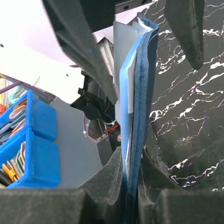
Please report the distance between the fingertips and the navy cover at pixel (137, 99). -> Approximately 7.0 centimeters.
